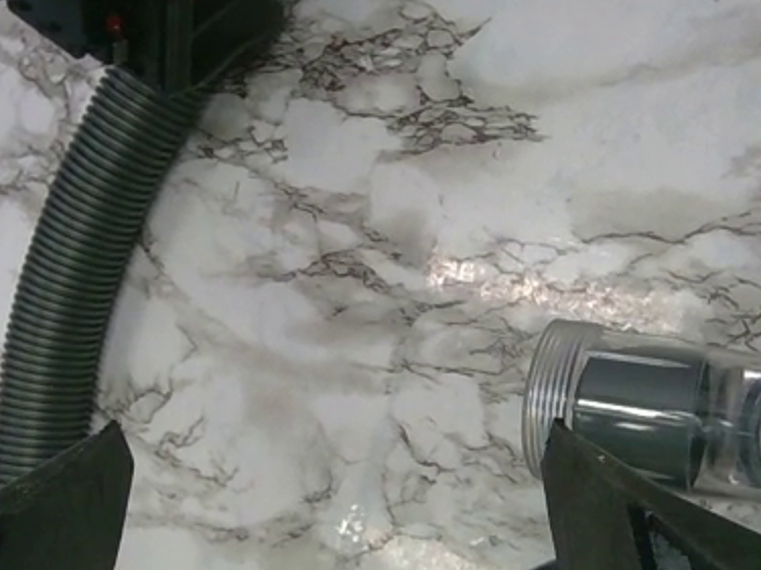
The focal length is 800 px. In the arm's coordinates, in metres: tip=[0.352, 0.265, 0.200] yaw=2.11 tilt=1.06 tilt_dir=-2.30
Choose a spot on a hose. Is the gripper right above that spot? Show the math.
Hose: pixel (132, 130)
Spot straight below the gripper: (572, 444)
Gap right in the image ≈ -0.187 m
Gap up in the image ≈ 0.148 m
Image right, in the arm's axes = (cos(yaw), sin(yaw)) = (cos(2.11), sin(2.11)) = (-0.513, 0.858)
Image up, in the arm's axes = (-sin(yaw), cos(yaw)) = (-0.858, -0.513)
Move = gap right * image right + gap up * image up = -0.187 * (-0.513, 0.858) + 0.148 * (-0.858, -0.513) = (-0.031, -0.236) m
Target = tip + move = (0.352, 0.265) + (-0.031, -0.236) = (0.321, 0.029) m
Distance to move = sqrt((-0.031)^2 + (-0.236)^2) = 0.238 m
Lined up (within 0.02 m)? 0.238 >= 0.02, so no
